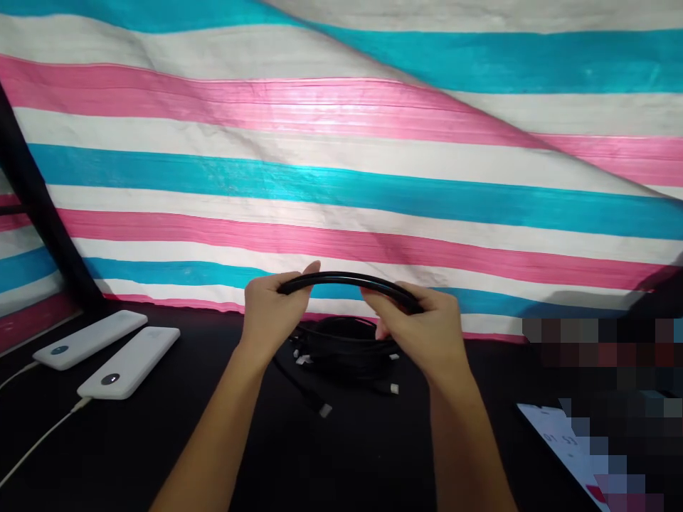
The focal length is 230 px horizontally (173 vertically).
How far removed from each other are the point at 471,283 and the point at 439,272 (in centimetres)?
7.4

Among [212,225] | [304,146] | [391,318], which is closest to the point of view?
[391,318]

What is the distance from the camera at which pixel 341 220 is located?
0.403m

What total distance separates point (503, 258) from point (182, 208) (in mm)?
586

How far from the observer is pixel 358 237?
411 millimetres

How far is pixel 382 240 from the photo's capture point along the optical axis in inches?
16.73

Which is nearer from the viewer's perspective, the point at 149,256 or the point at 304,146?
the point at 304,146

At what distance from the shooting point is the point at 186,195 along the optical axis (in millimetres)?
346

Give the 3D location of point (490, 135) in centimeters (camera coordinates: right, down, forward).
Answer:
(18.3, -20.0, 31.3)

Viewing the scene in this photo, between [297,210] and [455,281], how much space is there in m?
0.370

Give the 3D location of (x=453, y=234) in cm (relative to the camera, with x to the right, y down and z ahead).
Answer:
(19.5, -5.1, 43.6)

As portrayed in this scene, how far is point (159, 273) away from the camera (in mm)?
438

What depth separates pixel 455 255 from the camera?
455 mm

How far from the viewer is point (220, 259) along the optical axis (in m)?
0.431

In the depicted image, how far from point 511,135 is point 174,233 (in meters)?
0.548

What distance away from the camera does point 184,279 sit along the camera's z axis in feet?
1.482

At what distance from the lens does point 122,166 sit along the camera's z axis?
311 mm

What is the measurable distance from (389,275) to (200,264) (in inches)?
15.24

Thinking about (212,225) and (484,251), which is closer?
(212,225)

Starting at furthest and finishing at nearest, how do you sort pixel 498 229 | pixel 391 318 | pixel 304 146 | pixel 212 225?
pixel 498 229 > pixel 212 225 > pixel 304 146 > pixel 391 318

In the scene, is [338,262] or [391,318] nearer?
[391,318]

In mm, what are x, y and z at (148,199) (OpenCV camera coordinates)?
(-331, -130, 343)

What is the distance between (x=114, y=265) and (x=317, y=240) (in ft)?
1.463
